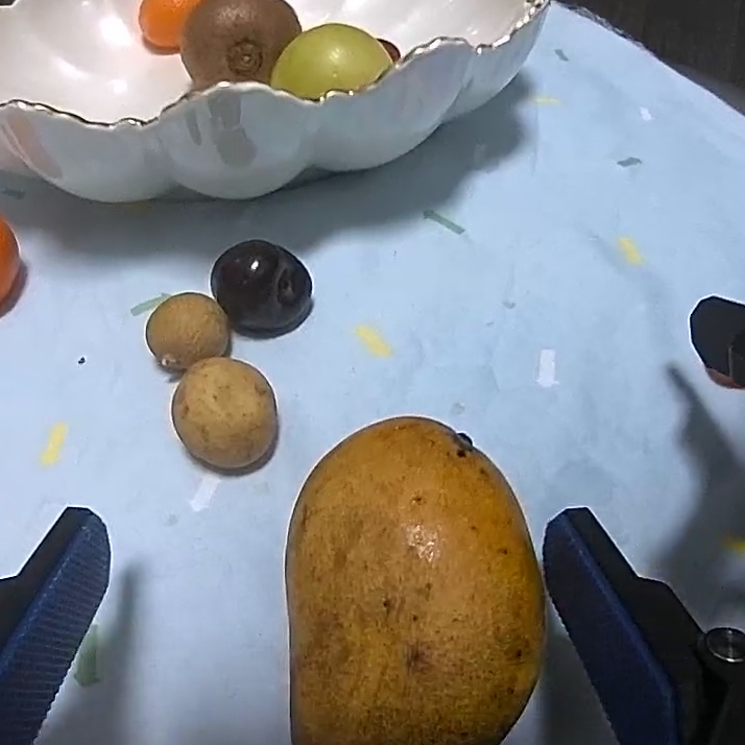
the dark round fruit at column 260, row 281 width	2.9 cm
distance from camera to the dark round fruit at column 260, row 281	17.5 cm
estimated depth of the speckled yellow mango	9.6 cm
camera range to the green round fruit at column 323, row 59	21.1 cm
